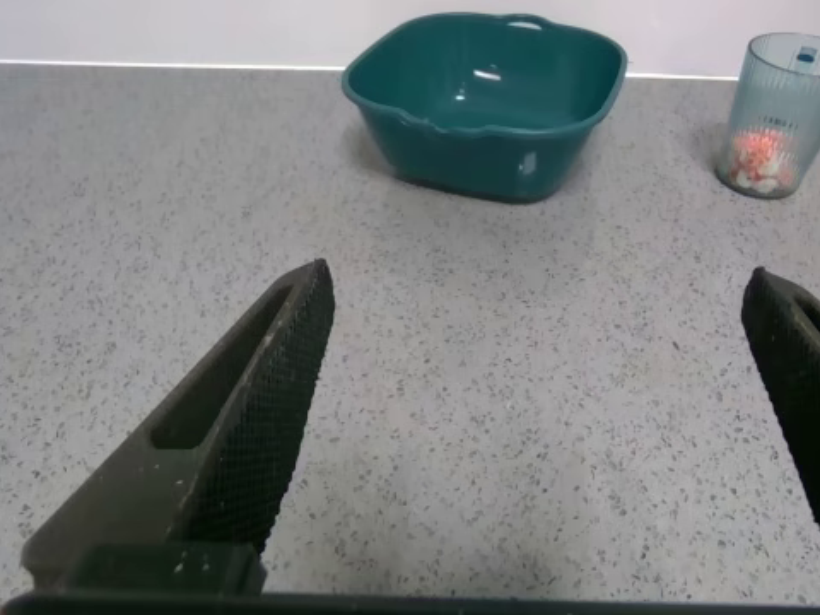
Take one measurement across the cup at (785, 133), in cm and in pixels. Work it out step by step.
True size ≈ 12.7 cm
Edge pixels: (768, 197), (813, 36)
Size in pixels = sqrt((813 - 768)^2 + (197 - 36)^2) = 167 px
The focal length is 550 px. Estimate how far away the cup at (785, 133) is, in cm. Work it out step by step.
Depth = focal length * true size / size in pixels = 550 * 12.7 / 167 = 41.8 cm
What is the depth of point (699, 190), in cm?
46.7
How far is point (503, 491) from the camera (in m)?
0.278
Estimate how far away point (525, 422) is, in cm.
30.6
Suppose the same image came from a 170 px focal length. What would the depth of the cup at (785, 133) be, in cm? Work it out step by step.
Depth = focal length * true size / size in pixels = 170 * 12.7 / 167 = 12.9 cm
